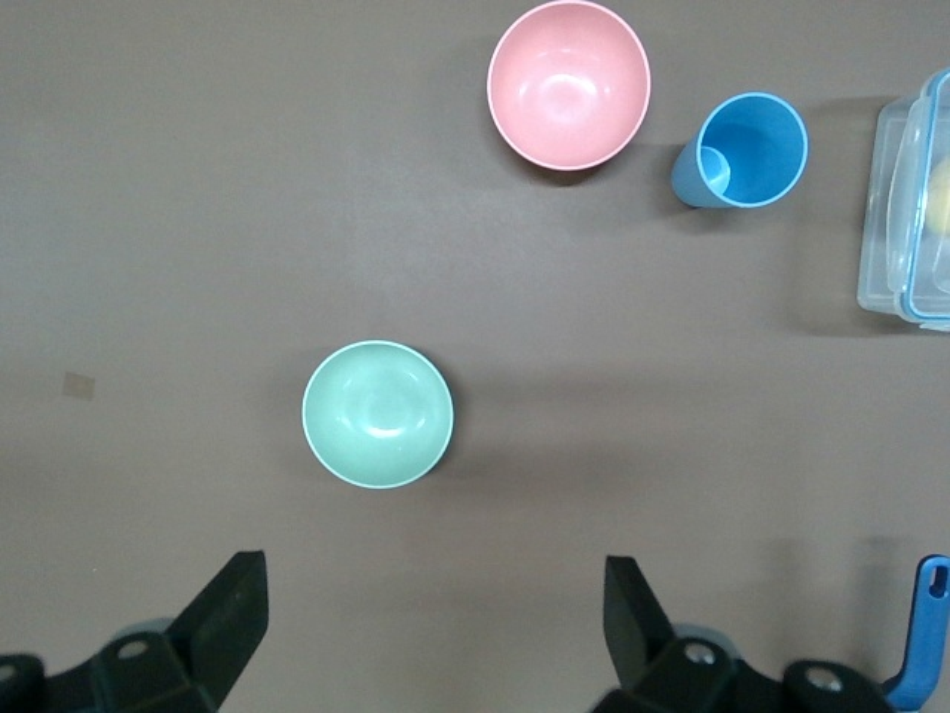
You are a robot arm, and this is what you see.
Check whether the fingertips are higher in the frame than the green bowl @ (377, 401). No.
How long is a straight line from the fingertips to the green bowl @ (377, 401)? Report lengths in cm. 40.8 centimetres.
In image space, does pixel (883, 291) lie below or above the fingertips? Above.
